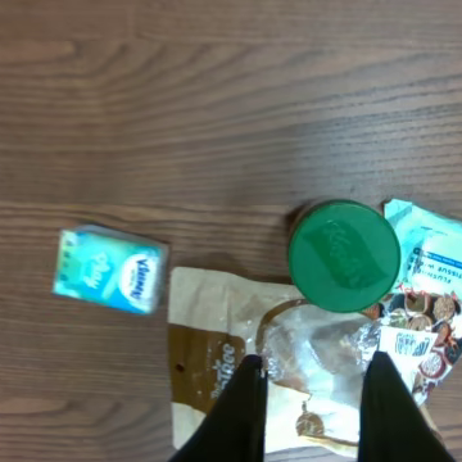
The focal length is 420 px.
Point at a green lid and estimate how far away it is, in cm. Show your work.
Position in the image: (344, 245)
Endpoints: (344, 200), (344, 311)
Size in pixels = 311 − 200 = 111 px
Physical size ≈ 6.5 cm
Distance = focal length × physical size / size in pixels = 420 × 6.5 / 111 = 24.6 cm
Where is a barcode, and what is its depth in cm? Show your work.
Position in the image: (410, 347)
Endpoints: (395, 341), (427, 349)
Size in pixels = √((427 − 395)² + (349 − 341)²) = 33 px
Physical size ≈ 2.3 cm
Distance = focal length × physical size / size in pixels = 420 × 2.3 / 33 = 29.3 cm
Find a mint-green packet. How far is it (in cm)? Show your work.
Position in the image: (111, 273)
Endpoints: (58, 255), (162, 280)
Size in pixels = √((162 − 58)² + (280 − 255)²) = 107 px
Physical size ≈ 7.6 cm
Distance = focal length × physical size / size in pixels = 420 × 7.6 / 107 = 29.8 cm
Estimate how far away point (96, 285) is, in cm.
29.9
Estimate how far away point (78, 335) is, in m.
0.334
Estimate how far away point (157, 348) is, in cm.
33.5
